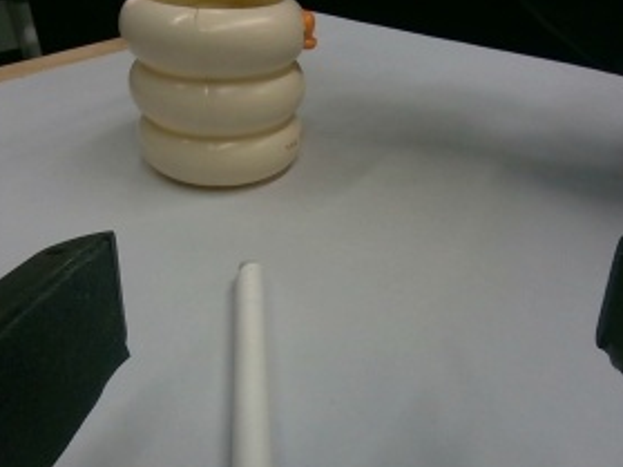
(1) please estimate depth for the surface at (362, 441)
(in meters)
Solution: about 0.167 m
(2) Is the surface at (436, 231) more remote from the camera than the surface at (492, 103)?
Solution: no
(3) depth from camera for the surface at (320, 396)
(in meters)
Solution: about 0.181 m
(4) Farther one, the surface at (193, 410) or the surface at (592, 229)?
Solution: the surface at (592, 229)
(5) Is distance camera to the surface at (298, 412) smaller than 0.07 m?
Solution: no
